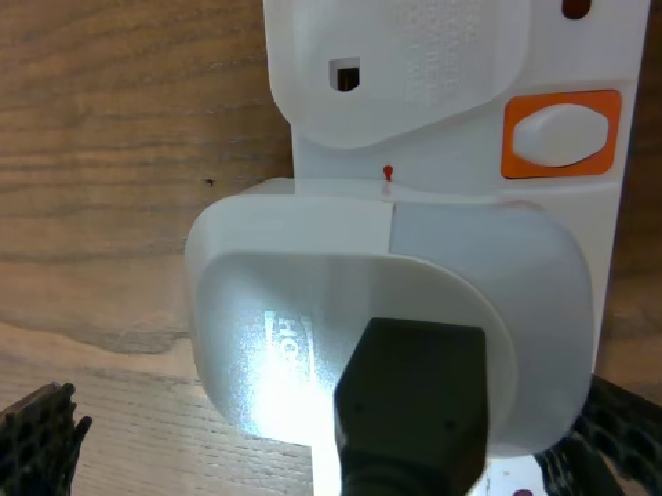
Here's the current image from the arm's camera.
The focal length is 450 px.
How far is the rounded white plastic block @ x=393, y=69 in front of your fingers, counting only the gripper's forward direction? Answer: 1.9cm
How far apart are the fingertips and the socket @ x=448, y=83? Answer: 7.3cm
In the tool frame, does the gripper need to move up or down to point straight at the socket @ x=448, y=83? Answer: Up
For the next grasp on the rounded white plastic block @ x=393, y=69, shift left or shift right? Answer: Right
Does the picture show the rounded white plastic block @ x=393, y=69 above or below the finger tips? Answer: Above
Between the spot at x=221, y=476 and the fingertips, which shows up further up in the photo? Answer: The fingertips
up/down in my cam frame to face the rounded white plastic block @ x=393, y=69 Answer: Up
